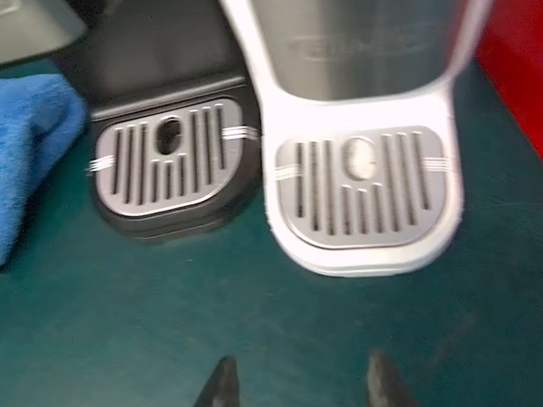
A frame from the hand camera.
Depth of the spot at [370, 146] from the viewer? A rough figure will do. roughly 27cm
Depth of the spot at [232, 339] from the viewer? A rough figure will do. roughly 26cm
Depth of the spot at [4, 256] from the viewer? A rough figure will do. roughly 29cm
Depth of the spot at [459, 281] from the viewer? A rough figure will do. roughly 25cm
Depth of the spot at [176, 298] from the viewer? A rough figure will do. roughly 28cm
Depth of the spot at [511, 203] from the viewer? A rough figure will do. roughly 26cm
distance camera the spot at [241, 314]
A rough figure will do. roughly 27cm
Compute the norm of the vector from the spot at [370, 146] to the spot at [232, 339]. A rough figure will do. roughly 14cm
